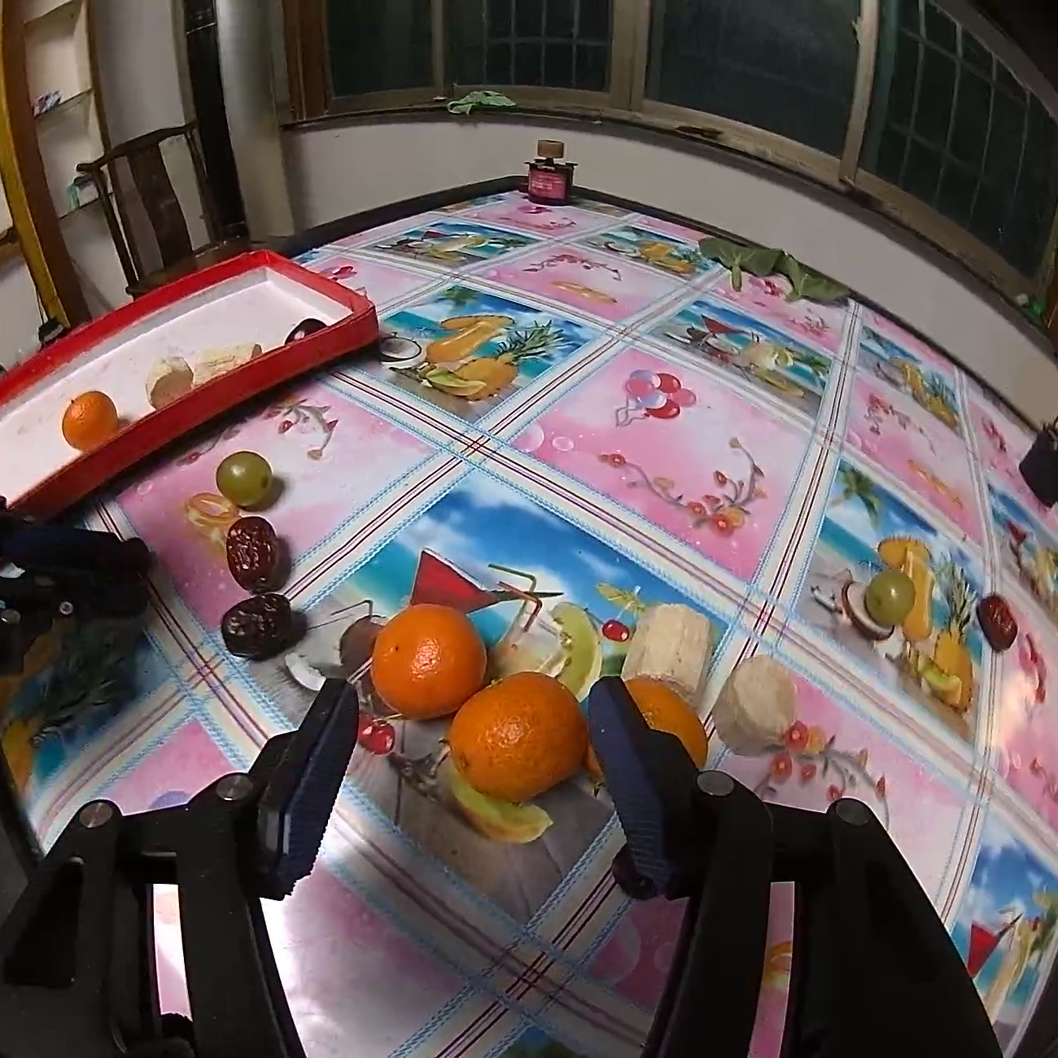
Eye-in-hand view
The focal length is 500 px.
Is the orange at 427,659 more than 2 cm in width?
yes
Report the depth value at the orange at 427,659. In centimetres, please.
13.6
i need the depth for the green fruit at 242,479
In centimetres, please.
19.4
